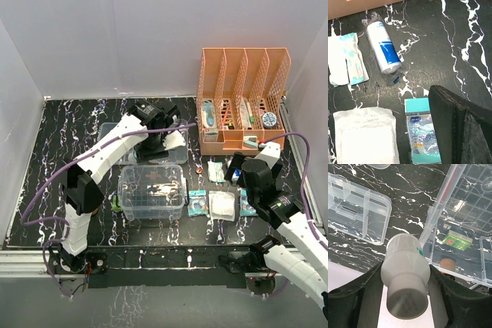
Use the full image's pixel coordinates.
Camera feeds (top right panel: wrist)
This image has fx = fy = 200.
remaining stroke from the fingertips to the white-and-blue packet at (346,58) = 14.1 cm
the bandage roll at (383,46) offset left or right of the jaws = right by 1.4 cm
the bandage roll at (383,46) forward offset from fingertips along the gripper's pointing direction = 13.4 cm
the white-and-blue packet at (346,58) left/right of gripper = left
